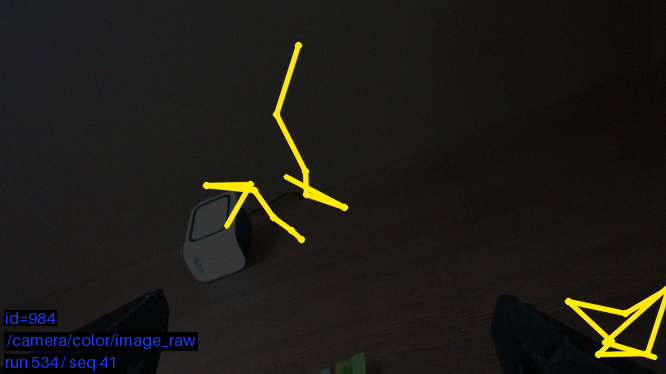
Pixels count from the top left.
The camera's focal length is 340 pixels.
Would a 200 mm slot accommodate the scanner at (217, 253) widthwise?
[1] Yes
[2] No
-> [1] Yes
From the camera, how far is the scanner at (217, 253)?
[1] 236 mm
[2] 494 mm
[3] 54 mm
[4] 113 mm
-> [2] 494 mm
